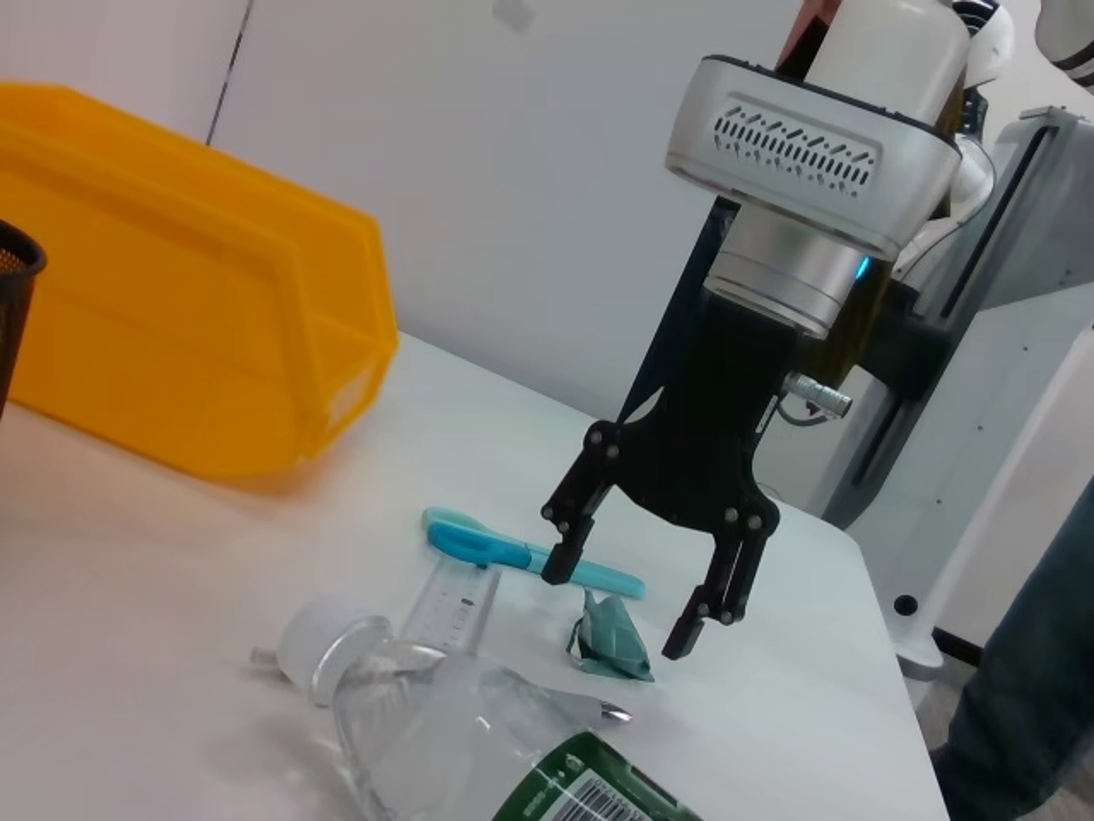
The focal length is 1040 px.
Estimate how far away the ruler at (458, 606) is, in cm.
45.4
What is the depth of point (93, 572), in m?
0.378
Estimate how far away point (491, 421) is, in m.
0.717
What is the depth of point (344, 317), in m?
0.542
